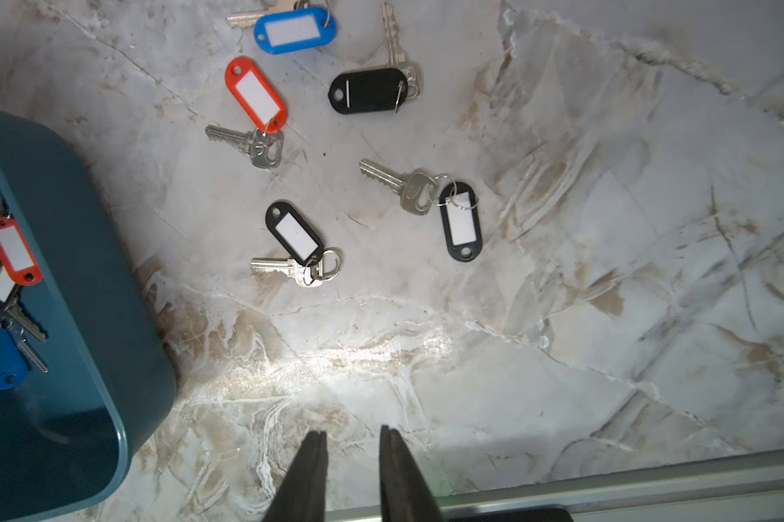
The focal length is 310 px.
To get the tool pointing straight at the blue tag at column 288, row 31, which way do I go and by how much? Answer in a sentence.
The alignment correction needed for the blue tag at column 288, row 31 in the end effector's frame is 40 millimeters to the left and 125 millimeters up.
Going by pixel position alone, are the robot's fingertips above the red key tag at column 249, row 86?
No.
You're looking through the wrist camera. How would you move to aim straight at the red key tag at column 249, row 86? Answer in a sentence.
Before approaching the red key tag at column 249, row 86, the arm must first move 69 millimeters to the left and 99 millimeters up.
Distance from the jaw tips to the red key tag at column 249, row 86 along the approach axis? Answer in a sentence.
Depth-wise, along the approach, the red key tag at column 249, row 86 lies in front of the fingers by 162 millimeters.
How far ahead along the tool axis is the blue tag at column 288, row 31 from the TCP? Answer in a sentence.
To be level with the blue tag at column 288, row 31, the gripper must still advance 157 millimeters.
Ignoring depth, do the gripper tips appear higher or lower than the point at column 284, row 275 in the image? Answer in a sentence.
In the image, the gripper tips appear lower than the point at column 284, row 275.
